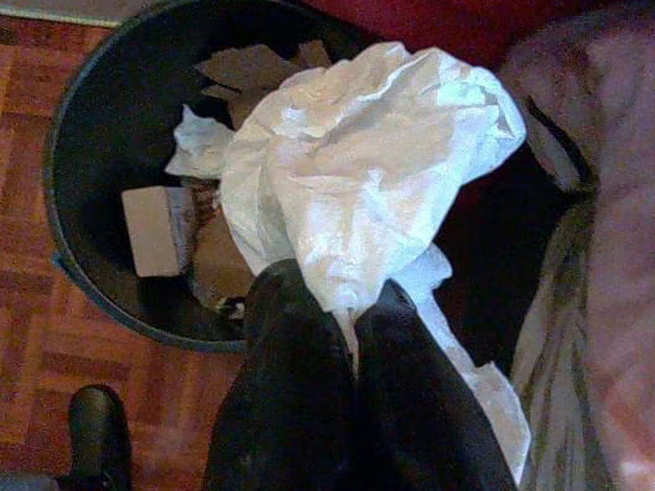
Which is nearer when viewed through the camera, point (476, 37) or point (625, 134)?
point (625, 134)

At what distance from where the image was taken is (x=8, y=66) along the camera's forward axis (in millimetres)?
691

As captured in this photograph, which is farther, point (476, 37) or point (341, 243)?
point (476, 37)

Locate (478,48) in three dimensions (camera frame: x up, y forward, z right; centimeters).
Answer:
(15.4, 39.8, 11.9)

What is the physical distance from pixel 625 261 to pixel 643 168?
5.4 centimetres

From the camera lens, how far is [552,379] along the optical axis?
1.219 feet

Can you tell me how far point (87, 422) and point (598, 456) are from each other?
1.868ft

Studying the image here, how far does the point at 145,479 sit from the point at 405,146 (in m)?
0.682

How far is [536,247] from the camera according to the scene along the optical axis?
1.446 feet

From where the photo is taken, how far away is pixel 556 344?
1.237ft

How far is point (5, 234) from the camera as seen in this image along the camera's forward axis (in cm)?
67.1

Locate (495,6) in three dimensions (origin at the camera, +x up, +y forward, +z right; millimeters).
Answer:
(160, 342, 113)

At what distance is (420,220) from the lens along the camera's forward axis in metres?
0.080

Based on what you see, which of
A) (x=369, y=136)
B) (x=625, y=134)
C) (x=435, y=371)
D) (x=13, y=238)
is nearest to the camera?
(x=435, y=371)

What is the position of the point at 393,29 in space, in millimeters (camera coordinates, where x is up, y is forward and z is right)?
(162, 379, 49)

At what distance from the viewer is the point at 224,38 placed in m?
0.436

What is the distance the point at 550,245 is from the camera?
0.417 metres

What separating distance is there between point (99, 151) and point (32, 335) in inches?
13.84

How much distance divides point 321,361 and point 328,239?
2.2cm

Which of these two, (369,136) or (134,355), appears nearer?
(369,136)

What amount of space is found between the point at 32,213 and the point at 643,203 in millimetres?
697

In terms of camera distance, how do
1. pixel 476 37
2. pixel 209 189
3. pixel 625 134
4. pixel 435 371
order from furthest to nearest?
pixel 209 189 > pixel 476 37 > pixel 625 134 > pixel 435 371

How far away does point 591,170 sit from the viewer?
339mm
